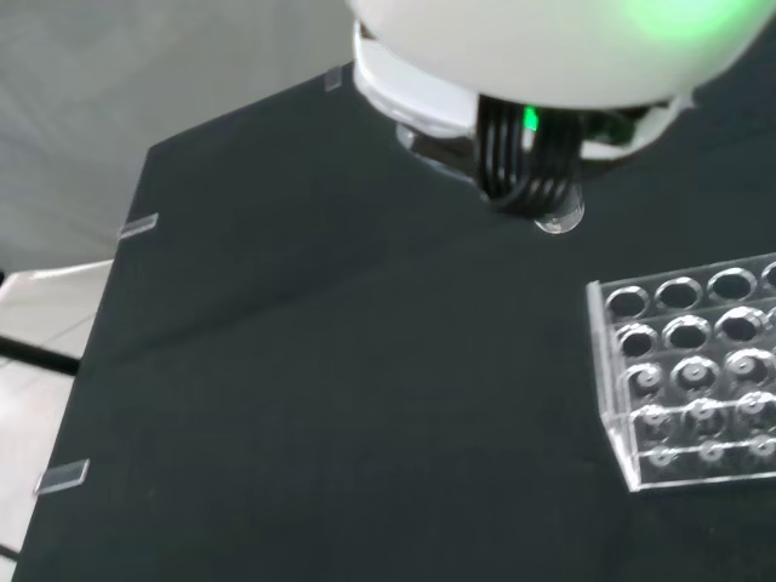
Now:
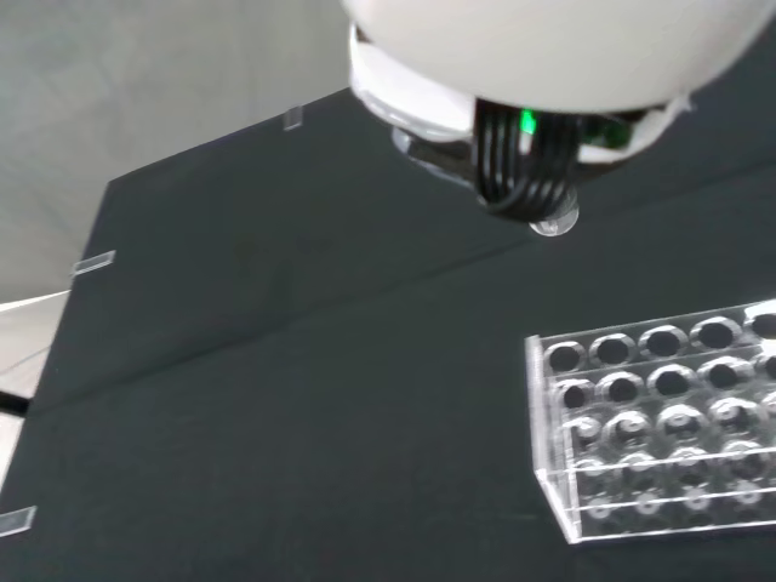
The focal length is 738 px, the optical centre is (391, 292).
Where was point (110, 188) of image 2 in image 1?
[152, 154]
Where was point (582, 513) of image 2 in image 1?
[643, 460]
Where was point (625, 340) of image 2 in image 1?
[691, 283]
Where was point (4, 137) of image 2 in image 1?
[45, 107]
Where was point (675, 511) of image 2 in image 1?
[741, 457]
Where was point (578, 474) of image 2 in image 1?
[640, 421]
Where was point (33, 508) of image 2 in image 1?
[86, 462]
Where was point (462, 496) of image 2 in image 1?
[518, 446]
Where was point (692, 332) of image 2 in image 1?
[763, 275]
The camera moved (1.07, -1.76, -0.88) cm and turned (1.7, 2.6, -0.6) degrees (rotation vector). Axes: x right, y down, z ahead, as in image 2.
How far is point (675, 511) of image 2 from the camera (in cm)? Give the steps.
In image 1: (741, 457)
Lens distortion: small
Without the rotation = (741, 457) rotated by (-1.7, -2.6, 0.6) degrees = (701, 480)
Shift in y = 480 - 511 = -31 px
Pixels from centre = 480 - 292 = 188 px
Depth = (focal length · move down - pixels from centre · move ahead) / shift = (738 · (-1.76) - 188 · (-0.88)) / (-31) = (-1298.88 - (-165.44)) / (-31) = -1133.44 / (-31) = 36.6 cm
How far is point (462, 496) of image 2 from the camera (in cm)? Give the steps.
In image 1: (518, 446)
Lens distortion: small
Without the rotation = (518, 446) rotated by (-1.7, -2.6, 0.6) degrees = (483, 469)
Shift in y = 469 - 496 = -27 px
Pixels from centre = 469 - 292 = 177 px
Depth = (focal length · move down - pixels from centre · move ahead) / shift = (738 · (-1.76) - 177 · (-0.88)) / (-27) = (-1298.88 - (-155.76)) / (-27) = -1143.12 / (-27) = 42.3 cm
